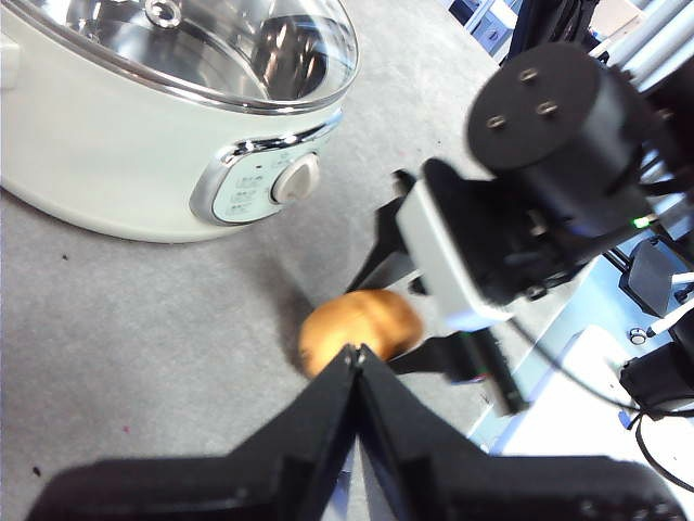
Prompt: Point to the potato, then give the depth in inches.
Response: (363, 323), 12.3 in

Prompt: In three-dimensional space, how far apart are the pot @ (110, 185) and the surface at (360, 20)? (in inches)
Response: 21.9

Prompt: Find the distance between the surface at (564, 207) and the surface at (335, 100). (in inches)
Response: 6.0

